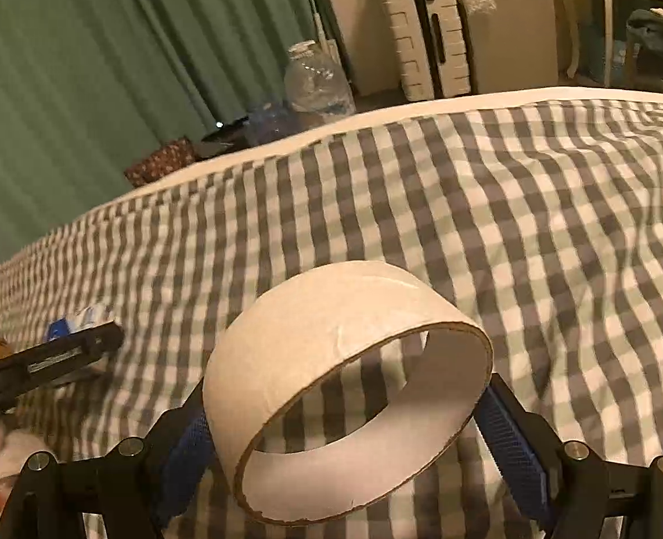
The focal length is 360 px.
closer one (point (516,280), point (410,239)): Point (516,280).
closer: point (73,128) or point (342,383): Point (342,383).
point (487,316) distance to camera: 5in.
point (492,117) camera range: 7in.
